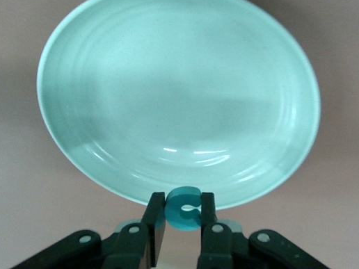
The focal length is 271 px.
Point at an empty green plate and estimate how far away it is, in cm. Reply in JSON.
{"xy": [175, 89], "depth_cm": 20.6}
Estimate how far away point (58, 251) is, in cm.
10.0
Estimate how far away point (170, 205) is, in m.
0.15
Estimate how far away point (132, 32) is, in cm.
18.2
